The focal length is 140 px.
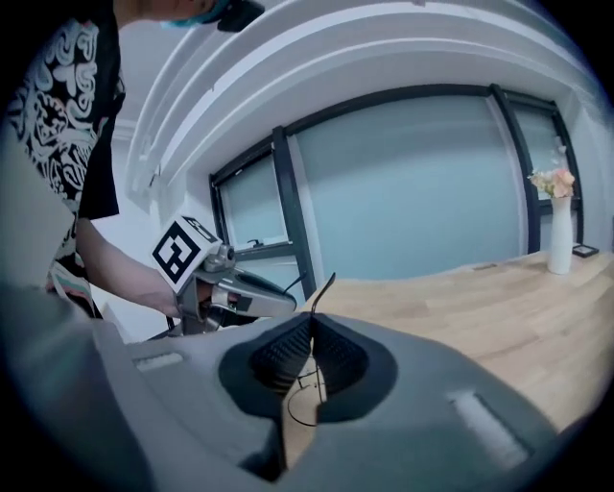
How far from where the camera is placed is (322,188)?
3.268 feet

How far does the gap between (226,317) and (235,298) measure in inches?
1.88

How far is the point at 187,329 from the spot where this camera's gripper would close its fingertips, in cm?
16.9

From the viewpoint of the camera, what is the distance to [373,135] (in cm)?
77.3

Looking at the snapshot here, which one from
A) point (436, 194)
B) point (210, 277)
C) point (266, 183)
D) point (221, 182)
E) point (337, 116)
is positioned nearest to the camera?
point (210, 277)

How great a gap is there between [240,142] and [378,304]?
1433 mm

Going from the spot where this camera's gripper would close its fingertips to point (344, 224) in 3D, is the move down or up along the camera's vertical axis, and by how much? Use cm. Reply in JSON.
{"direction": "up", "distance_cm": 18.8}

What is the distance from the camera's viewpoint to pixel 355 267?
99.2 cm

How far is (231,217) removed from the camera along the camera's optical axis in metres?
1.477

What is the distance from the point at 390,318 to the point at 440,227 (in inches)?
30.73

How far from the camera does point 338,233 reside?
3.298 ft

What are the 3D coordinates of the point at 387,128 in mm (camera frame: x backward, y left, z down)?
(-724, -526, -747)

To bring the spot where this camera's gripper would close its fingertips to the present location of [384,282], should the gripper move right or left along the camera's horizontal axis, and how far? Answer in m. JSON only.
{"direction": "right", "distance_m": 0.311}

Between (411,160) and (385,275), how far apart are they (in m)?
0.756

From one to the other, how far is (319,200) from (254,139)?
0.778 metres

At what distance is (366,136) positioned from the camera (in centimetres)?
79.5

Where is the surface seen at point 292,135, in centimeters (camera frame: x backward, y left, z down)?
(-100.0, 10.7, -86.4)

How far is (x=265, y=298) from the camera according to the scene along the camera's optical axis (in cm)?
17.4

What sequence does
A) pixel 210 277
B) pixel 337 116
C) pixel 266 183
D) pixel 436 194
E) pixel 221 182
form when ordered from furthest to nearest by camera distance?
1. pixel 221 182
2. pixel 266 183
3. pixel 337 116
4. pixel 436 194
5. pixel 210 277

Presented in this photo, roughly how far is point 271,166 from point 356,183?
0.716m

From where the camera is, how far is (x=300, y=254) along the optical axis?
105.4 centimetres

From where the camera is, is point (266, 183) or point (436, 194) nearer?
point (436, 194)

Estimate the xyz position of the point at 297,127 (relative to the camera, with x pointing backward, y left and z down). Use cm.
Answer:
(-92.5, 5.8, -87.5)

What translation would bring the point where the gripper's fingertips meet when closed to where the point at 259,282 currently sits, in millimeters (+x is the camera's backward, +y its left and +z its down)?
(-114, 66, 7)

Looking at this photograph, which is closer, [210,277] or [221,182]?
[210,277]

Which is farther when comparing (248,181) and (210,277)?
(248,181)

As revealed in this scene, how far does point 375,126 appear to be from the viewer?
0.751 meters
